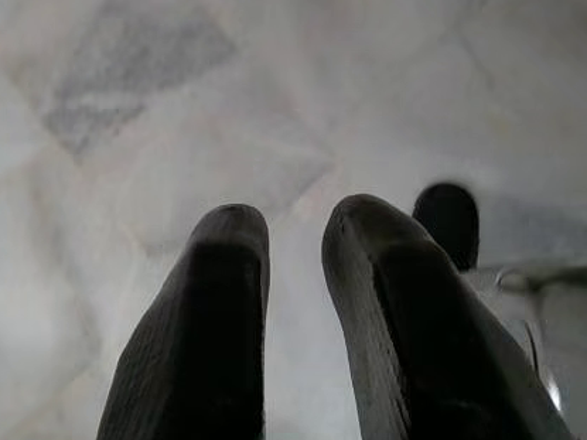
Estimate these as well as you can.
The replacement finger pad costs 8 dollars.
what is distance of the spot at (103,4) to the camera
Measure in mm. Digits only.
705
What's the range from the camera to the spot at (13,101)? Measure in mm. Digits only.
729
Tell me the distance from the viewpoint to the spot at (246,152). Measure in mm. Digits only.
687
Where along the depth axis is the spot at (427,122), counting from the camera? Measure in mm. Digits only.
658
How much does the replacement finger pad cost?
8 dollars
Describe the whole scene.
Two dark gripper fingers reach up from the bottom of the view over a pale, marble-like surface with grey patches. To the right of the fingers is a black object with a rounded end, and near the right edge there is something greyish and partly shiny that is hard to identify.
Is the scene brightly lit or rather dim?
Rather dim
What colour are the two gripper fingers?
Dark grey to black
